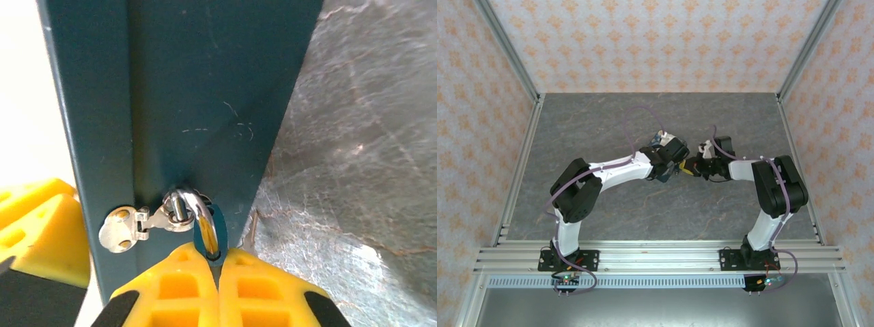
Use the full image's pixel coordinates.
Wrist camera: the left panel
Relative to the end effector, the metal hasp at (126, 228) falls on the left.
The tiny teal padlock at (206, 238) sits 0.015 m from the gripper's fingertips.
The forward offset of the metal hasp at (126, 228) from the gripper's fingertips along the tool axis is 0.005 m.
